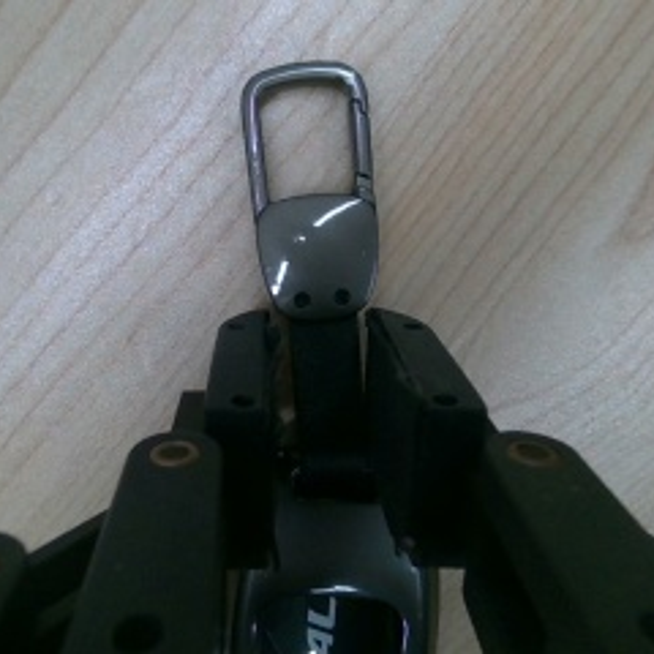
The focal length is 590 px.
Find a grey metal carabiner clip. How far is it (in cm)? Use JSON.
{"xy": [317, 230], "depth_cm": 8.5}
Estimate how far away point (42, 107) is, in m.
0.104
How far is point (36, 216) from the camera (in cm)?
10.9
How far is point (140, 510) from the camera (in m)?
0.060
